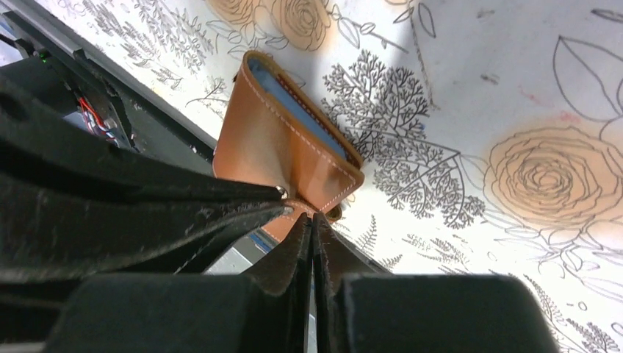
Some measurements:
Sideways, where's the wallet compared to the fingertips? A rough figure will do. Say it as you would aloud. thirteen millimetres to the left
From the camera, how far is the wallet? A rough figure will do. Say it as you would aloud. one hundred forty-nine millimetres
